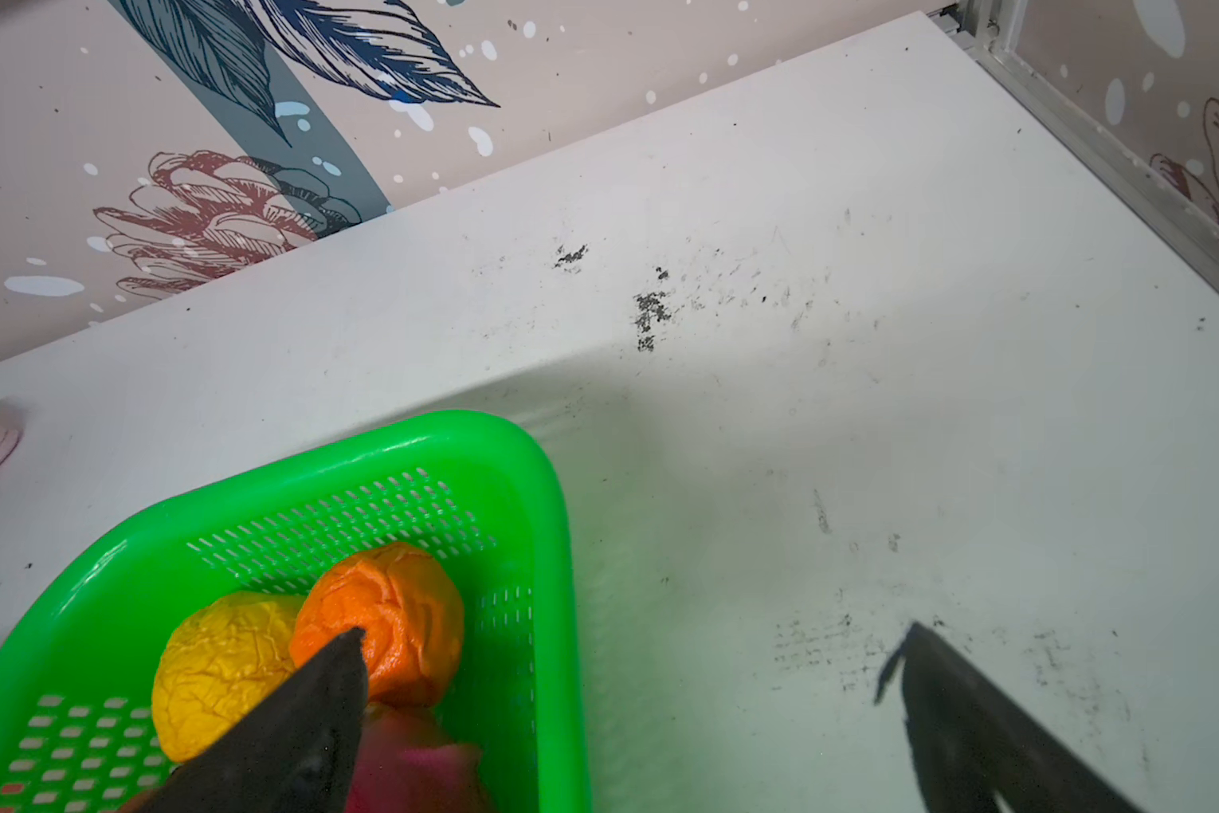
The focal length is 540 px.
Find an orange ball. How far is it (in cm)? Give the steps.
Pixel: (390, 592)
Endpoints: (314, 586), (461, 655)
Span in the image = sqrt((461 - 314)^2 + (655 - 586)^2) = 162 px
Real span ≈ 7.0 cm
Distance = focal length * real span / span in the image = 540 * 7.0 / 162 = 23.3 cm
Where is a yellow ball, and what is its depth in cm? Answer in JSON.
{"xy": [225, 662], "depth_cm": 23.8}
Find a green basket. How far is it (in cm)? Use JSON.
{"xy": [443, 483], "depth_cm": 25.2}
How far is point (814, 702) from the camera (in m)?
0.226
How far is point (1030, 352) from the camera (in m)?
0.280
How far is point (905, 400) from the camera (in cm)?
28.5
